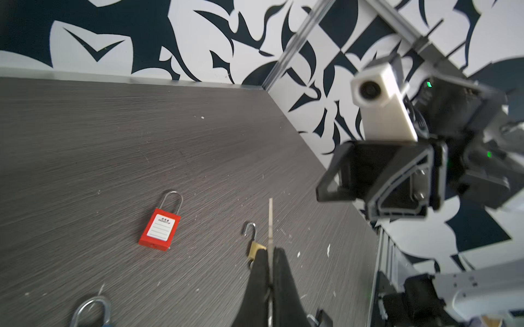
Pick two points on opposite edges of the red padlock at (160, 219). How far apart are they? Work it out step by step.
Physical span ≈ 3.9 cm
Opposite edges: (152, 215), (176, 227)
Span in pixels = √((176 - 152)² + (227 - 215)²) = 27 px
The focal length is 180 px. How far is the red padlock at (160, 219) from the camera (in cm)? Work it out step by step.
Distance = focal length × physical span / span in pixels = 180 × 3.9 / 27 = 26.0 cm
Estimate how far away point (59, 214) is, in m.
0.229
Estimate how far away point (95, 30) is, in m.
0.336
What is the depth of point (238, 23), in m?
0.523
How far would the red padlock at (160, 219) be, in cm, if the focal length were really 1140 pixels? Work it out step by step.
Distance = focal length × physical span / span in pixels = 1140 × 3.9 / 27 = 164.7 cm
